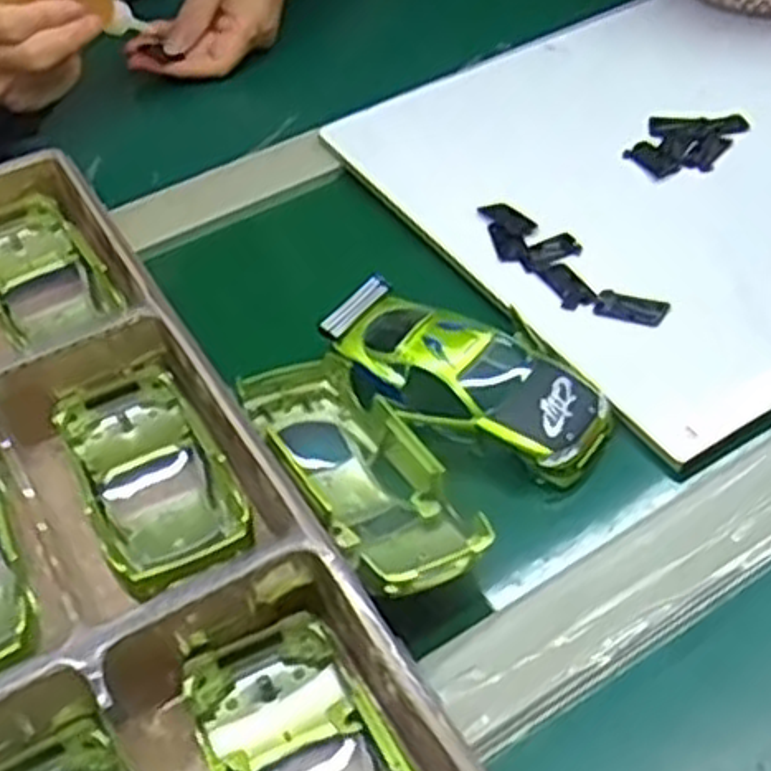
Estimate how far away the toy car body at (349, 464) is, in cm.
41.5
